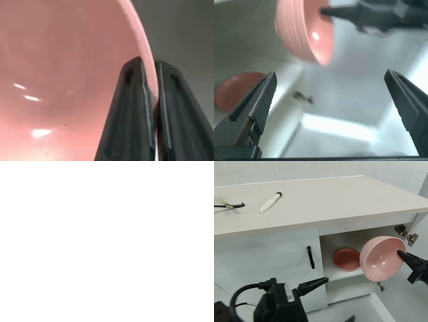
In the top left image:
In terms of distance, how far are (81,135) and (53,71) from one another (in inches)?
1.41

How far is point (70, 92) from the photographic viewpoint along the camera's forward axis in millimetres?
161

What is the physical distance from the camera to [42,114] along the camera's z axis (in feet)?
0.560

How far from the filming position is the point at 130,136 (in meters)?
0.086

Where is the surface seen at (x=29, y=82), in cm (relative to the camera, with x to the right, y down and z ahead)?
(-4.1, 0.1, 17.0)

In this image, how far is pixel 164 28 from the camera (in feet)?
2.110

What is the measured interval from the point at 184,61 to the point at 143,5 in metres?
0.207

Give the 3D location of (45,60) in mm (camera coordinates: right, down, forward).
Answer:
(-31, -10, 162)

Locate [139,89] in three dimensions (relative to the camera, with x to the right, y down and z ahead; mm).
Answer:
(11, 3, 99)

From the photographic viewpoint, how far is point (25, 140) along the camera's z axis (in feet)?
0.557

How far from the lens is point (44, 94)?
0.555 ft

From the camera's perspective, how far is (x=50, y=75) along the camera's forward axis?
0.164 metres

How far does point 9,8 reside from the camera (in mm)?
154

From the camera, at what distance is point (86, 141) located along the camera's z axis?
0.152m

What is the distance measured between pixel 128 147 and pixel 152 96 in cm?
2.5

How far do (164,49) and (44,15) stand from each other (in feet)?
1.549

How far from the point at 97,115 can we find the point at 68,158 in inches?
1.06

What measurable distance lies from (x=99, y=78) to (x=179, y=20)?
1.818ft
